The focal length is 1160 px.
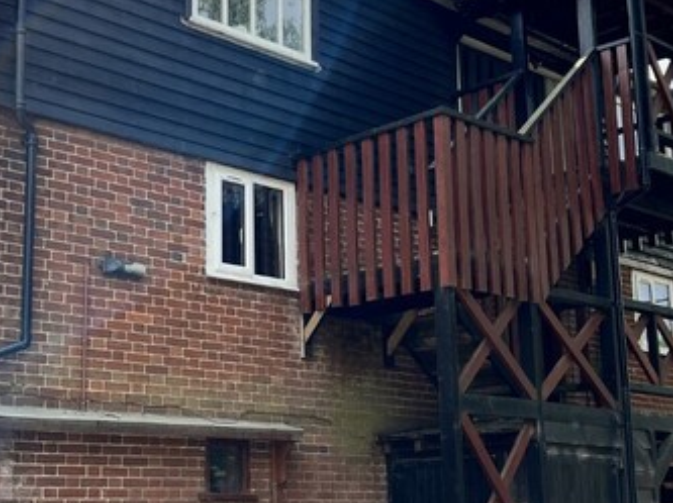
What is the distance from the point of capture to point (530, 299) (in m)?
11.0

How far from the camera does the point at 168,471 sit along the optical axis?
31.5 ft

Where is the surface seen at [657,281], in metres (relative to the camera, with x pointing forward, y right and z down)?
(16.99, 4.64, 0.44)

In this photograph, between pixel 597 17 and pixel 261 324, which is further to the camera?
pixel 597 17

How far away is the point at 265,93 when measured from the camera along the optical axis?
11322mm

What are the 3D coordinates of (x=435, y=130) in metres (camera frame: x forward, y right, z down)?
(10.27, 0.87, -1.07)

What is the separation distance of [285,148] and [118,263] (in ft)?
8.12

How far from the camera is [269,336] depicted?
10.9 m

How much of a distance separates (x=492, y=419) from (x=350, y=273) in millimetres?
2053

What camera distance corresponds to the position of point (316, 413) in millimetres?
11144

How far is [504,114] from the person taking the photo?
1350 cm

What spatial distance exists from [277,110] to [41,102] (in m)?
2.75

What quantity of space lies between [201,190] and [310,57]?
84.8 inches

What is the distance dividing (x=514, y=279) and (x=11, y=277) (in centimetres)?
456

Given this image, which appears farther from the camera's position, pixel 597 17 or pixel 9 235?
pixel 597 17

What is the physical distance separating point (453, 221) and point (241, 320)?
2157 mm

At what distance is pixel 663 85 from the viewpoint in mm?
12328

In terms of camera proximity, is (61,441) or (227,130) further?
(227,130)

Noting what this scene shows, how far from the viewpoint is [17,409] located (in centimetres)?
861

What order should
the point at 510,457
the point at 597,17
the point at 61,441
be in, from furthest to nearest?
the point at 597,17 → the point at 510,457 → the point at 61,441

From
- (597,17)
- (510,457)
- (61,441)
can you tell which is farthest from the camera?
(597,17)

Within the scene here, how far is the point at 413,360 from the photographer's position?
486 inches

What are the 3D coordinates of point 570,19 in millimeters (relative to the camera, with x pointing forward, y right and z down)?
(14722, 2941, -2926)
